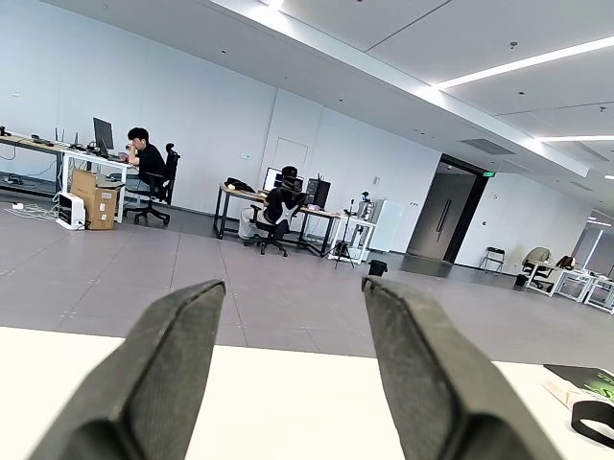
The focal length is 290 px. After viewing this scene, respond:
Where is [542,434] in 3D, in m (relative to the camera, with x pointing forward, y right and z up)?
(0.049, 0.041, -0.031)

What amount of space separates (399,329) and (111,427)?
2.41 inches

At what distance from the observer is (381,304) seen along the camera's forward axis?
80mm

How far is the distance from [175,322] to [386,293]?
53 millimetres

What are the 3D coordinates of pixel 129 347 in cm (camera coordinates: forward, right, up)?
(6.2, -3.7, -1.9)

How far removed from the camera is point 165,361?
63 mm

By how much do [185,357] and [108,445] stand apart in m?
0.022

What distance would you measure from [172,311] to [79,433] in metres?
0.028

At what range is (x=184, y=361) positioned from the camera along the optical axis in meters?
0.071

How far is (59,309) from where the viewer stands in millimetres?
1397

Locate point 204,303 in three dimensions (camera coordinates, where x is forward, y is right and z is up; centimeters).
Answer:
(8.4, -2.8, -1.4)

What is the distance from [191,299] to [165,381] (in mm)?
21

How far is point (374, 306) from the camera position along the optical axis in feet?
0.279

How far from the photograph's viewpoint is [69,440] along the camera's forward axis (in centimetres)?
4.9

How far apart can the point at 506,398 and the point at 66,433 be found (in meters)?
0.078

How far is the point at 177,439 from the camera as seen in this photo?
0.220 feet

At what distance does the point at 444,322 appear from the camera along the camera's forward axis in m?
0.066

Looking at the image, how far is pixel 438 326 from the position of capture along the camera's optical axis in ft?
0.210
